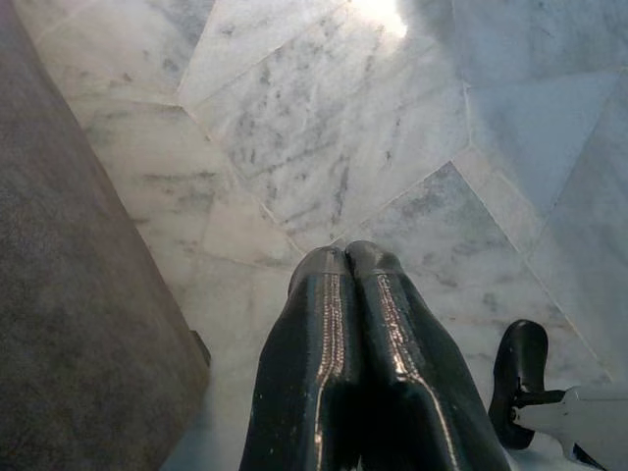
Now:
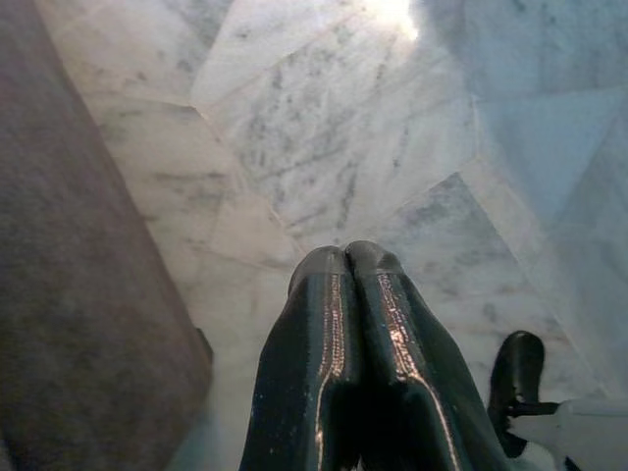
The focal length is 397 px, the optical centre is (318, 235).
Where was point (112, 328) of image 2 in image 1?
[96, 326]
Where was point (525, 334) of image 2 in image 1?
[527, 322]
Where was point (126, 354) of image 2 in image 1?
[112, 354]
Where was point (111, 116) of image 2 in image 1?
[97, 118]
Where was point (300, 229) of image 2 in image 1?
[294, 225]
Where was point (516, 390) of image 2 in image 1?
[520, 380]
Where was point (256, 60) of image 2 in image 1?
[243, 56]
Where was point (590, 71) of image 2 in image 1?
[580, 54]
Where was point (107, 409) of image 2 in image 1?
[91, 410]
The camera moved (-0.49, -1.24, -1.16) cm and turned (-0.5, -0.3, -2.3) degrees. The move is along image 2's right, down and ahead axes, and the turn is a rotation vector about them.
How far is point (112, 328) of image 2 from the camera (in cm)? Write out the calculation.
Match in image 1: (96, 326)
Lens distortion: small
Without the rotation = (96, 326) rotated by (0.5, 0.3, 2.3) degrees = (96, 313)
Disparity in x = 96 − 112 = -16 px
Pixels from centre = 96 − 318 = -222 px
Depth = (focal length × move right − pixels from centre × move ahead) ÷ disparity = (397 × (-0.49) − (-222) × (-1.16)) ÷ (-16) = (-194.53 − 257.52) ÷ (-16) = -452.05 ÷ (-16) = 28.3 cm
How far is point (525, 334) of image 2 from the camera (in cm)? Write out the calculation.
Match in image 1: (527, 322)
Lens distortion: small
Without the rotation = (527, 322) rotated by (0.5, 0.3, 2.3) degrees = (526, 327)
Disparity in y = 327 − 334 = -7 px, too small to triangulate
Estimated depth ≈ 63.5 cm
